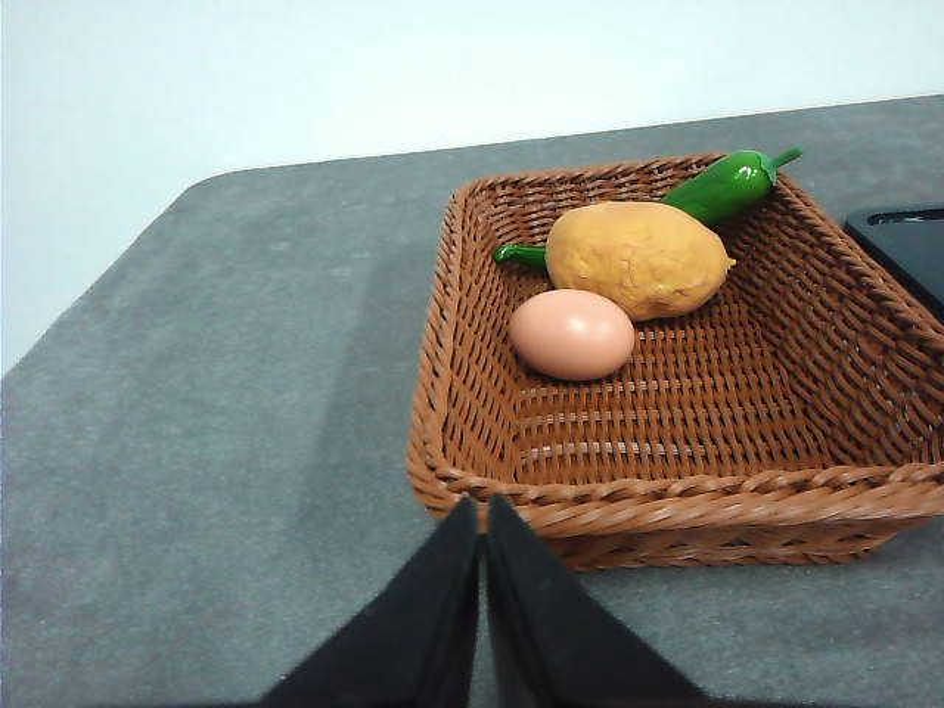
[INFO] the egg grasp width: 0.059m
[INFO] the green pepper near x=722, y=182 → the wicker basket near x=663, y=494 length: 0.239m
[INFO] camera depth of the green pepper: 0.373m
